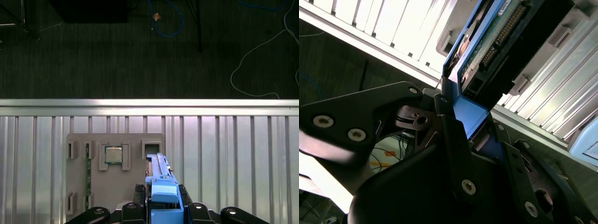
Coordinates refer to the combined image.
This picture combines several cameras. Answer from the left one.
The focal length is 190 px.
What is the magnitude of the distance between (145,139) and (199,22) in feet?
3.46

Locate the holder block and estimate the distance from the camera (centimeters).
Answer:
(84, 186), 38.4 centimeters

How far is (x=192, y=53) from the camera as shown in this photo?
4.081 feet

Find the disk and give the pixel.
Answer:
[160, 175]

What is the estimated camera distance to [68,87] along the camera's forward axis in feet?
3.95

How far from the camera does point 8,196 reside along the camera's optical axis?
0.39m

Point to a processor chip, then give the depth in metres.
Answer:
(113, 154), 0.377 metres

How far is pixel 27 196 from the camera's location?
0.39 meters

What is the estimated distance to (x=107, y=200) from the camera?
1.258 feet

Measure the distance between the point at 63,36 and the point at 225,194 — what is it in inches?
51.35

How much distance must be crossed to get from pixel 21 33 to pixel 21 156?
118.3cm

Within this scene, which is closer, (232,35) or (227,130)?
(227,130)

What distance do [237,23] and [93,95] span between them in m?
1.11

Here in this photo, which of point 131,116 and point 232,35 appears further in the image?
point 232,35

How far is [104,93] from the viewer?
1.21m

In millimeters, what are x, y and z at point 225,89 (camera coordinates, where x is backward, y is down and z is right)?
(-1244, -168, 516)

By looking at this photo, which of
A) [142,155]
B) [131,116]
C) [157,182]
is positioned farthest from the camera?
[131,116]

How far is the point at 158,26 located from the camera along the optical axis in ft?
4.08

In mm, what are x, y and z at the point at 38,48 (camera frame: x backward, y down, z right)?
(-1211, -440, -735)

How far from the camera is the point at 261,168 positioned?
1.327ft
